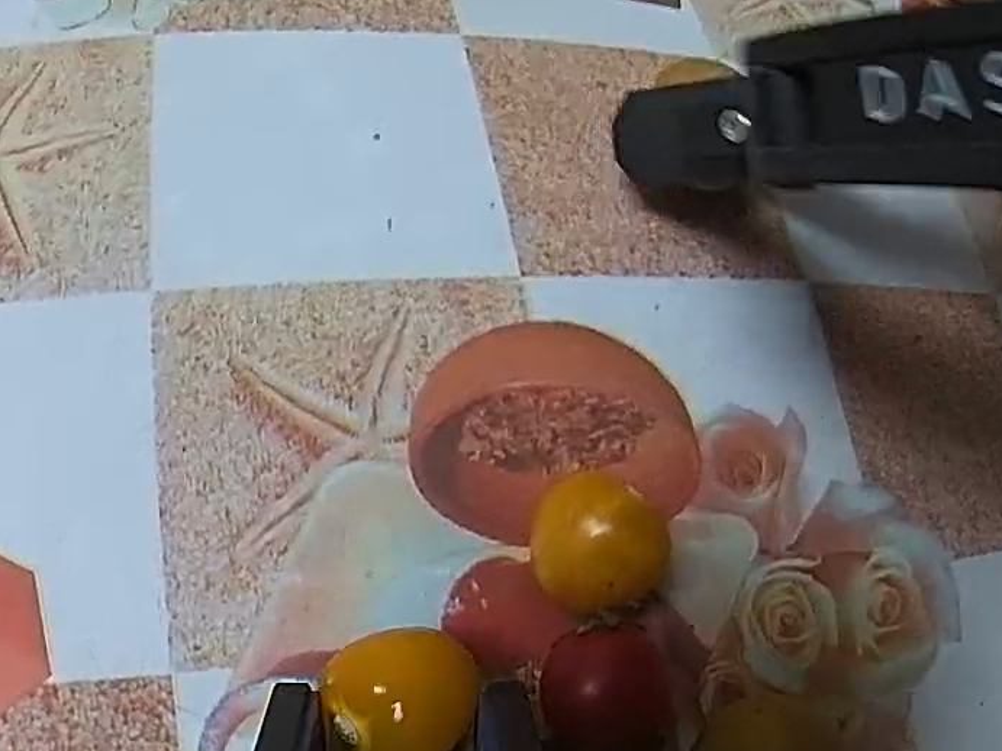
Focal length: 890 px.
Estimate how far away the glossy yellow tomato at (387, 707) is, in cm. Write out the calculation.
Physical size ≈ 2.1 cm
Edge pixels: (341, 742), (466, 651)
Size in the image = √((466 − 341)² + (742 − 651)²) = 155 px
Depth = focal length × physical size / size in the image = 890 × 2.1 / 155 = 12.1 cm
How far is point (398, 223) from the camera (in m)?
0.160
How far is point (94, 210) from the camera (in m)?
0.150
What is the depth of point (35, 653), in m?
0.126
